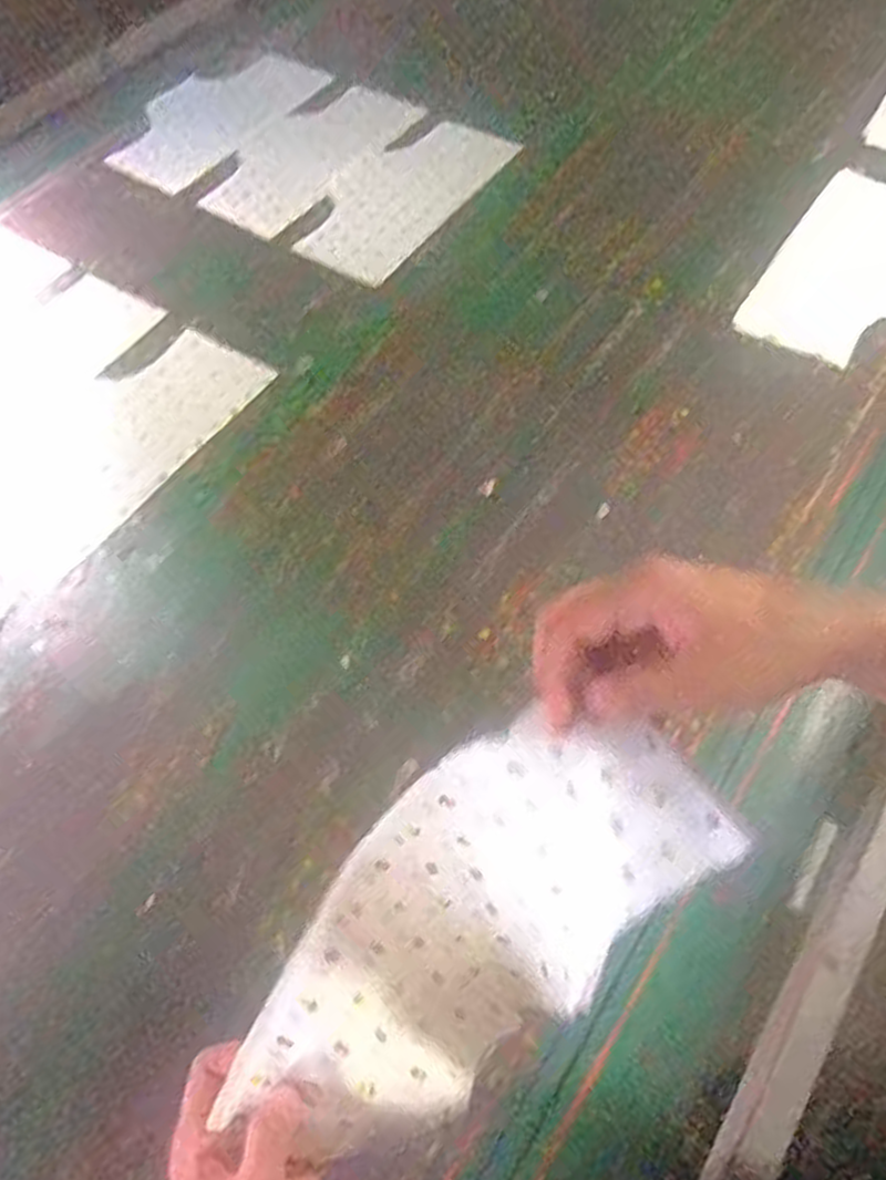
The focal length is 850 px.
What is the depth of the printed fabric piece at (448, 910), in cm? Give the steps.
Opposite edges: (219, 1132), (646, 727)
True size ≈ 30.6 cm
Size in the image = √((646 − 219)² + (1132 − 727)²) = 589 px
Distance = focal length × true size / size in the image = 850 × 30.6 / 589 = 44.2 cm
